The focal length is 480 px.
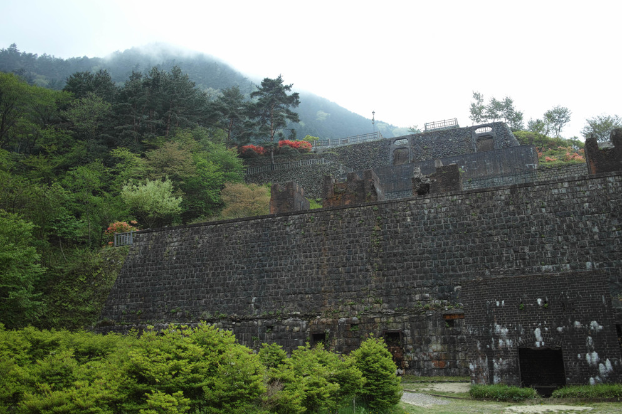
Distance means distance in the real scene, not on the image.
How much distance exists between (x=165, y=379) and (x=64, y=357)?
9.96 ft

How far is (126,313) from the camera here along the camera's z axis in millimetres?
19887

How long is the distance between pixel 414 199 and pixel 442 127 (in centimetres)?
3289

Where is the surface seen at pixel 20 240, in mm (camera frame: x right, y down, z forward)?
(-13767, 1590, 22595)

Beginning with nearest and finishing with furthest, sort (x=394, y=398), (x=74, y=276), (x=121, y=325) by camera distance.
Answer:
(x=394, y=398), (x=121, y=325), (x=74, y=276)

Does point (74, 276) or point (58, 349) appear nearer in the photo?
point (58, 349)

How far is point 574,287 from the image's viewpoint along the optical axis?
12136 mm

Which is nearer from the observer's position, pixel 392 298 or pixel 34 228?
pixel 392 298

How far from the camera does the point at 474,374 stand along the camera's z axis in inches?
492

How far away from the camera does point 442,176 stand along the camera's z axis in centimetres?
1894

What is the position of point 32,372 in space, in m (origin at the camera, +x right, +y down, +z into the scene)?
(-5.36, 3.19, 9.18)

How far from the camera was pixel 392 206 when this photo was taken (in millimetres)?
17847

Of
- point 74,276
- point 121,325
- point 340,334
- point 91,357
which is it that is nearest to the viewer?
point 91,357

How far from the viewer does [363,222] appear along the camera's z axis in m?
18.0

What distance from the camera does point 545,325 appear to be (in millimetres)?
12136

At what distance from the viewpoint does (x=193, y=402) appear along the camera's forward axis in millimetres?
7873

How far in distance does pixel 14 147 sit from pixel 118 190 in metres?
16.5

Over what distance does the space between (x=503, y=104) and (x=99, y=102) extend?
45331mm

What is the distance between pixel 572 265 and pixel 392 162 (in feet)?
93.8

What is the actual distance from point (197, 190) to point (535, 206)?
27.1 meters

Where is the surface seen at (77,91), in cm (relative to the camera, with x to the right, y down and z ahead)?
(-2272, -1120, 4640)

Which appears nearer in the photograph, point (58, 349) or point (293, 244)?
point (58, 349)

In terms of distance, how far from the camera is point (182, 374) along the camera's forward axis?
7763mm
